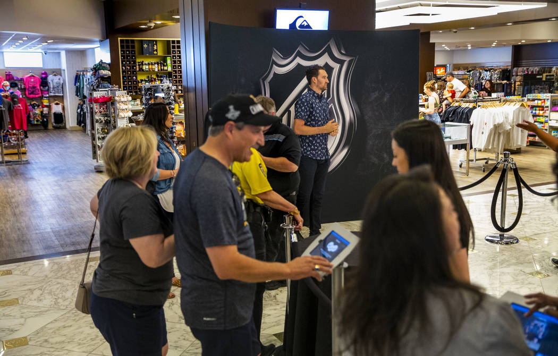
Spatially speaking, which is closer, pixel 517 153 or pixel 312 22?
pixel 312 22

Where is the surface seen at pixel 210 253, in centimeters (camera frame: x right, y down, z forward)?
(-22, 24, 162)

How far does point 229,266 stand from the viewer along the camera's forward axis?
163cm

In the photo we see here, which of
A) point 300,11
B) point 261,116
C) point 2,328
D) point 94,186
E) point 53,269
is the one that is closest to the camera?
point 261,116

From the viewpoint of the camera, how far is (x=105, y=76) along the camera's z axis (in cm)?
1048

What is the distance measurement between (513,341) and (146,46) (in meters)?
12.4

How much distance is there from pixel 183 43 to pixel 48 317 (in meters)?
3.30

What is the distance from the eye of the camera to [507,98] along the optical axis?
10.7 m

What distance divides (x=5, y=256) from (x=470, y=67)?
25.0 meters

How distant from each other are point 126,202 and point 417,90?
4.75m

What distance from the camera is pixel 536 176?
8609 millimetres

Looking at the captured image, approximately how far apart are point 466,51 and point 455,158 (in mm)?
17166

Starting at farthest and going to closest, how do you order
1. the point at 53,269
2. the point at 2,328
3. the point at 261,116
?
the point at 53,269 > the point at 2,328 > the point at 261,116

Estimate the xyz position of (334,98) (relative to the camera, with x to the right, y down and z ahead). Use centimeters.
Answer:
(60, -86, 563)

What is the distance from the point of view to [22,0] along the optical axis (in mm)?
10953

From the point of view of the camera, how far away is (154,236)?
6.05 ft

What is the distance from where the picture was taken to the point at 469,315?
41.2 inches

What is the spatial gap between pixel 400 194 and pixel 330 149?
184 inches

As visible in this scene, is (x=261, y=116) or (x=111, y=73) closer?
(x=261, y=116)

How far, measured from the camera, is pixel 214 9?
527 centimetres

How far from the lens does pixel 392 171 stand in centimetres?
596

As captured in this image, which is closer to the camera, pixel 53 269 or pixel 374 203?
pixel 374 203

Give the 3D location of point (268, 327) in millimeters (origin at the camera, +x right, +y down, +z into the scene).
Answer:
(-74, 1011, 3498)
